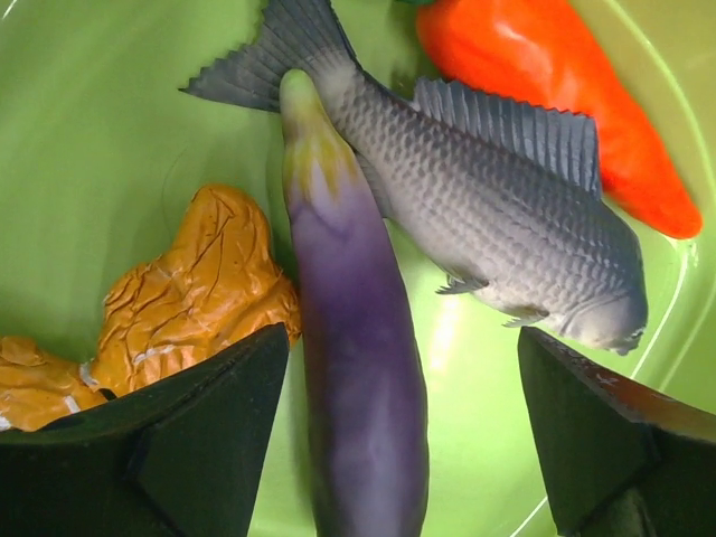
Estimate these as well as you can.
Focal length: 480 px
> Suppose the image were accidentally flipped horizontally. Would the purple eggplant then show up to the left or right of the grey fish?
right
> If a scanner moves across this frame right to left, which of the grey fish or the purple eggplant gets scanned earlier?
the grey fish
